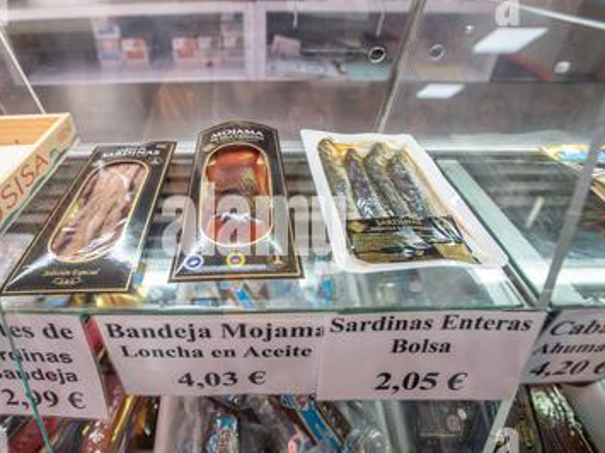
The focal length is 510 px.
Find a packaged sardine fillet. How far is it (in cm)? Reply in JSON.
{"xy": [392, 205], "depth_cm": 39.6}
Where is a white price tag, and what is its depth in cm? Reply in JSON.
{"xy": [215, 353], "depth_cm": 36.2}
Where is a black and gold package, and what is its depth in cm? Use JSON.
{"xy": [96, 225], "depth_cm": 38.7}
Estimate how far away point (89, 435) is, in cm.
51.1
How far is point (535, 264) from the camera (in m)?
0.359
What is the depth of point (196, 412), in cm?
52.9
